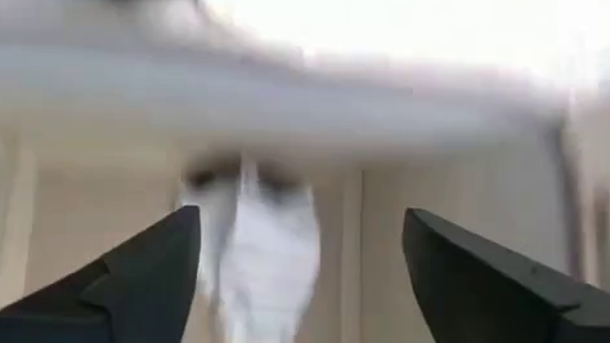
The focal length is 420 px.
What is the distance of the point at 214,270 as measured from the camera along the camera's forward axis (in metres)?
0.311

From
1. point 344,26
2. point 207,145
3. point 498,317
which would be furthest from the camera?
point 344,26

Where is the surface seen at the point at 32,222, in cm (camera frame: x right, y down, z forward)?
(-20.0, 3.7, 28.8)

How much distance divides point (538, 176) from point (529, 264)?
128 millimetres

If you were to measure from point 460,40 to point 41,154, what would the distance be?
38.0cm

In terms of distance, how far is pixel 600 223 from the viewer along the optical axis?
0.313 metres

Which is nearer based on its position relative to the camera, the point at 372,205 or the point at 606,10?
the point at 372,205

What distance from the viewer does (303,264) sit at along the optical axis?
1.103 feet

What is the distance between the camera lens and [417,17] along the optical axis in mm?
399

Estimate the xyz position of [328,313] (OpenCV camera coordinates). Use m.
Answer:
(0.018, 0.114, 0.344)

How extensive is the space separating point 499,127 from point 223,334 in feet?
0.786

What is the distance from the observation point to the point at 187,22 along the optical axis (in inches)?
13.20

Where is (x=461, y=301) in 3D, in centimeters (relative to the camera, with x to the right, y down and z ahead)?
(3.1, 2.6, 8.7)

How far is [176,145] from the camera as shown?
27.8 cm

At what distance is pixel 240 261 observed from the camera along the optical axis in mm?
315

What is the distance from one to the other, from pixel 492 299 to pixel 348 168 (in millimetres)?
264

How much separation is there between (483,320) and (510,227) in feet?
0.442

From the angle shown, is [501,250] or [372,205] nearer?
[501,250]

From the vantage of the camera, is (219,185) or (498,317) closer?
(498,317)

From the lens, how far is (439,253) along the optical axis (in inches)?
3.70

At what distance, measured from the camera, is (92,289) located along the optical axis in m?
0.060

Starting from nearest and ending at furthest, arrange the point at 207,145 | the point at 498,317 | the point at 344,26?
the point at 498,317, the point at 207,145, the point at 344,26

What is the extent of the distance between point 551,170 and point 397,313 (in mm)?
158
